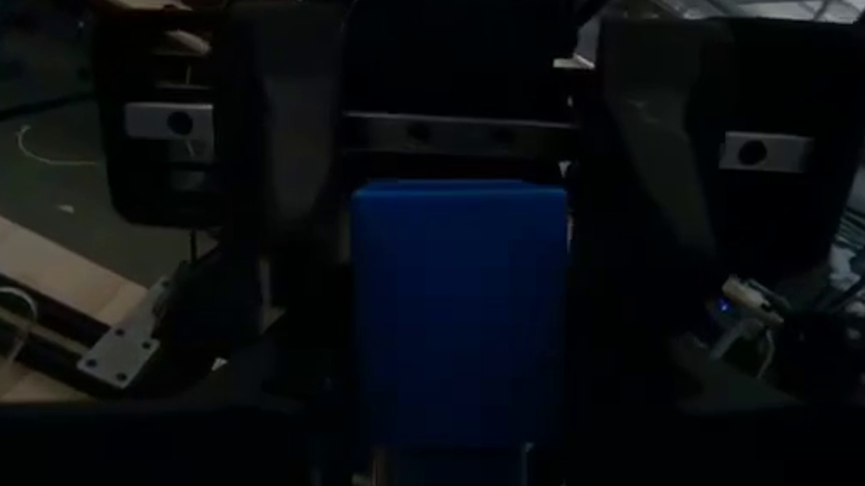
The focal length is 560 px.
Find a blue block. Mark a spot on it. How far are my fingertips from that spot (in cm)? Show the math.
Where the fingertips would meet: at (453, 293), depth: about 11.0 cm
Blue block: at (457, 242), depth: about 8.0 cm
Ahead = object depth - fingertip depth = 8.0 - 11.0 = -3.0 cm
Right of the fingertips: about -0.2 cm
Down from the fingertips: about -1.3 cm
Total distance = sqrt(ahead^2 + right^2 + down^2) = sqrt((-3.0)^2 + (-0.2)^2 + (-1.3)^2) = 3.3 cm
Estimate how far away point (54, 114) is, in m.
2.777
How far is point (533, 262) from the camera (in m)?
0.081
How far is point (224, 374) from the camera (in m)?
0.064
